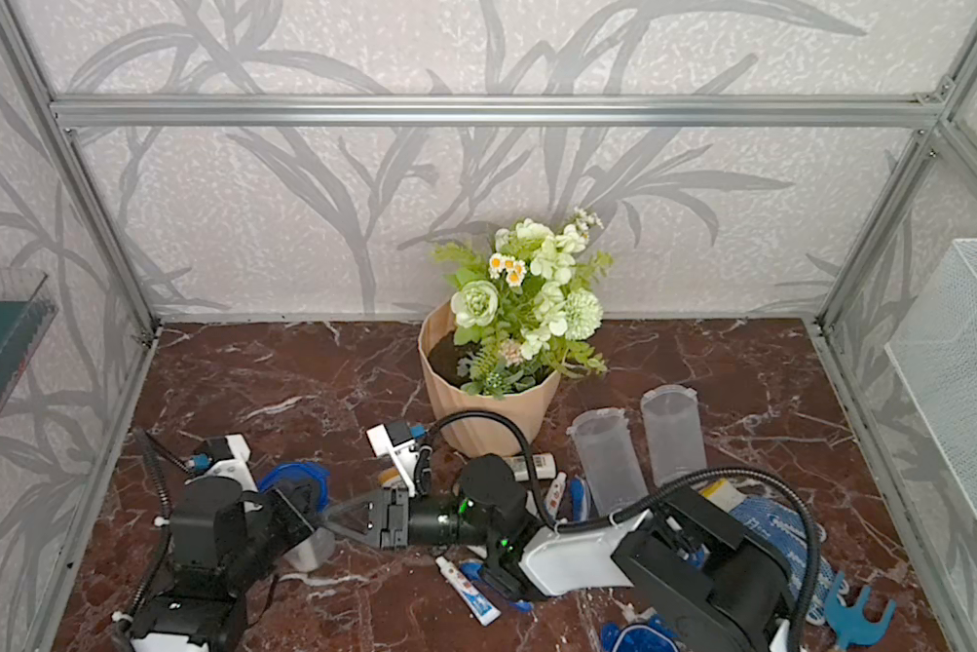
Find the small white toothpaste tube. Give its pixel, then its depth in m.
(488, 615), 0.900 m
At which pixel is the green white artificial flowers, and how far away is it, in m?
(523, 313), 0.859 m
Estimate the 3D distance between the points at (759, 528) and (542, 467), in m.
0.304
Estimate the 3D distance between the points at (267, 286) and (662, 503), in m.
0.840
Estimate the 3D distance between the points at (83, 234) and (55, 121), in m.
0.181
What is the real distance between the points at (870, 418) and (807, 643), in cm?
45.2
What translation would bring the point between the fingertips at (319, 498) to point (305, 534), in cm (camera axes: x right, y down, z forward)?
0.6, 2.0, -10.8
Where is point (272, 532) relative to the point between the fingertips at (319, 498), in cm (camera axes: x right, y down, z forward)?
-2.6, 1.6, -11.7
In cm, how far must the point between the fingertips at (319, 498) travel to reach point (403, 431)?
13.4
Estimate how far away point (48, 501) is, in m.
0.998
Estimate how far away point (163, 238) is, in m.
1.143
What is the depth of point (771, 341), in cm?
121.1
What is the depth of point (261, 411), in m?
1.111
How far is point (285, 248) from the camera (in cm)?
116.4
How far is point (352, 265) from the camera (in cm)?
119.1
